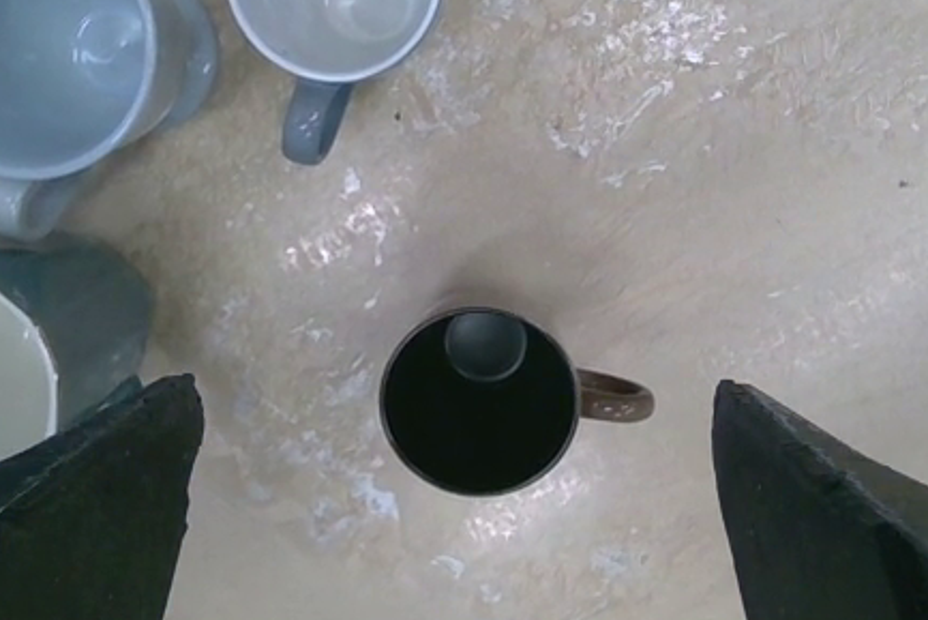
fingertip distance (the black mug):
21.6 cm
